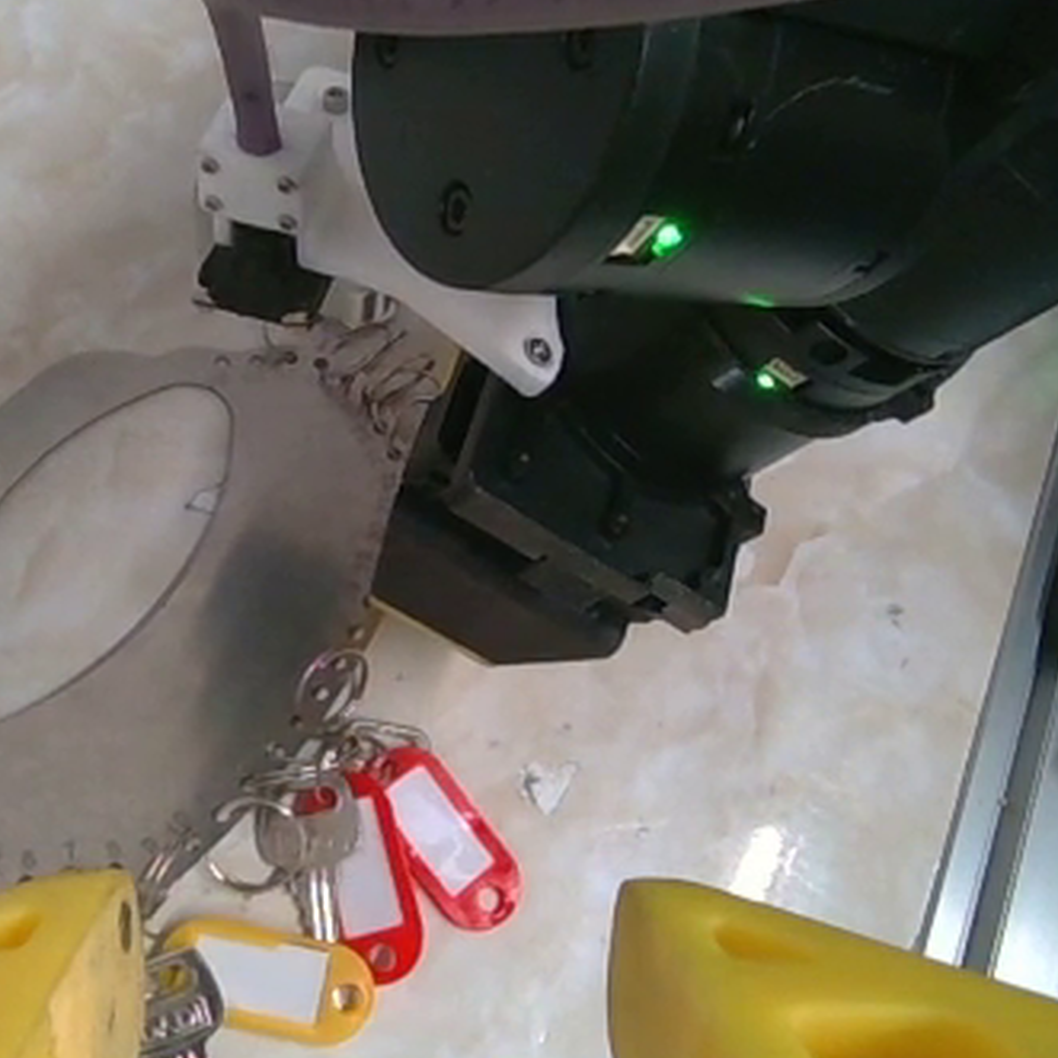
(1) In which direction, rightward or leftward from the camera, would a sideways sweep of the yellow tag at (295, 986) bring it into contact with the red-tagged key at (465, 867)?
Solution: rightward
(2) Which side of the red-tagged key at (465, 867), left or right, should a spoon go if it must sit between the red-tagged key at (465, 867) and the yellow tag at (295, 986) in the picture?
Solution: left
